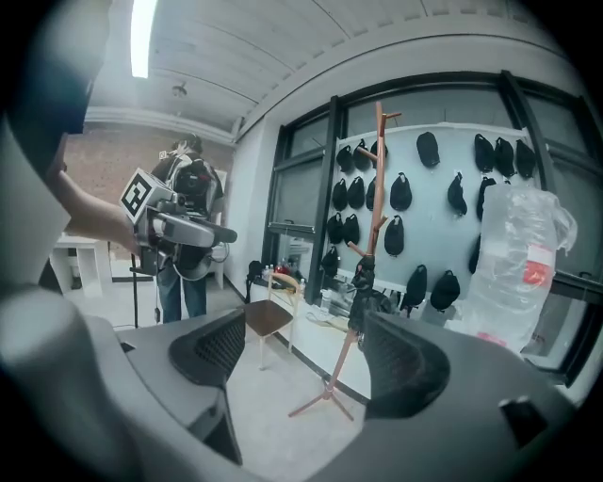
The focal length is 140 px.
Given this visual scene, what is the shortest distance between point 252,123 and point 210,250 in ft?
8.541

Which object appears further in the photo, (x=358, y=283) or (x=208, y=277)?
(x=208, y=277)

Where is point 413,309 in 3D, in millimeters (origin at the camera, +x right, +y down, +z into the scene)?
(786, 481, 810)

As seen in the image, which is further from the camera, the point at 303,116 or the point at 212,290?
the point at 212,290

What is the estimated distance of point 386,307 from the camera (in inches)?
17.76

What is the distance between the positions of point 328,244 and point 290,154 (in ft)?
4.770

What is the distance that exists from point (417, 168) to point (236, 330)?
4.080 ft

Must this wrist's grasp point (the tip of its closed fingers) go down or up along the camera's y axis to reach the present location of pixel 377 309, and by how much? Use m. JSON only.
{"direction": "down", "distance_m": 0.175}

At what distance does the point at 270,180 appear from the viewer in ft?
6.108

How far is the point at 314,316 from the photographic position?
1100mm

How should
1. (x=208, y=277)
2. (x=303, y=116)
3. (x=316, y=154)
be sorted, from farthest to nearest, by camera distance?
(x=208, y=277), (x=303, y=116), (x=316, y=154)

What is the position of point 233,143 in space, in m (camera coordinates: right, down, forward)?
(-1.273, -1.806, 2.161)

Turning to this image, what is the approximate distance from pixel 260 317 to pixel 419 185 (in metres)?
1.498

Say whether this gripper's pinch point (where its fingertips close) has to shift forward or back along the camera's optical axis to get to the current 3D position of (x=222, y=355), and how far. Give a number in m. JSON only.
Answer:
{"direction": "back", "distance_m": 0.044}

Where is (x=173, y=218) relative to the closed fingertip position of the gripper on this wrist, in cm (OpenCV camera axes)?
(-17.1, -8.5, 5.0)

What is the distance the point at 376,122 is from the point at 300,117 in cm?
108.4

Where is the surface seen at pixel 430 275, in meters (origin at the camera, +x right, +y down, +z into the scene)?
(0.831, 0.219, 0.735)

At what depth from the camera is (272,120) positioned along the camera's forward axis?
66.18 inches

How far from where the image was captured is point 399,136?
2.758 feet

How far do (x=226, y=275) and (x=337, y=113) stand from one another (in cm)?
284.8

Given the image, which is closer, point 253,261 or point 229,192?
point 253,261

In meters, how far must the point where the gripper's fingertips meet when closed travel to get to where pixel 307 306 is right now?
1.280

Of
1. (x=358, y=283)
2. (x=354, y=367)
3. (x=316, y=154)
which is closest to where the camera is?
(x=358, y=283)

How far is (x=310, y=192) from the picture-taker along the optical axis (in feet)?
4.676

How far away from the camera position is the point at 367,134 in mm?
1022

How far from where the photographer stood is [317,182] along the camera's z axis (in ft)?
4.492

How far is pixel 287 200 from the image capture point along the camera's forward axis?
1.688 meters
